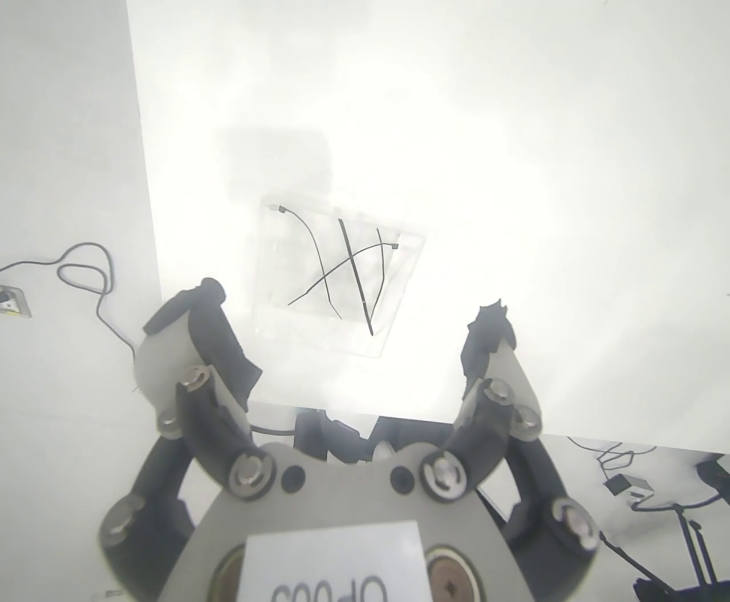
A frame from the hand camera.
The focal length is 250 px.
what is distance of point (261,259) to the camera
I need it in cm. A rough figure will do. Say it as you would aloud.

nineteen centimetres

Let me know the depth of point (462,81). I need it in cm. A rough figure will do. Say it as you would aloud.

fifteen centimetres

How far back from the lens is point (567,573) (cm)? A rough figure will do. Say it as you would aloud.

six centimetres

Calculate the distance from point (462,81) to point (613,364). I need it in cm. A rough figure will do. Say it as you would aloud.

thirty centimetres

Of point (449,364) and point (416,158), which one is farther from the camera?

point (449,364)

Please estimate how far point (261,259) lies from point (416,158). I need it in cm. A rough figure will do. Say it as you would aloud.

thirteen centimetres

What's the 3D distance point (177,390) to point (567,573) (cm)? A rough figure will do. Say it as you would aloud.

eleven centimetres

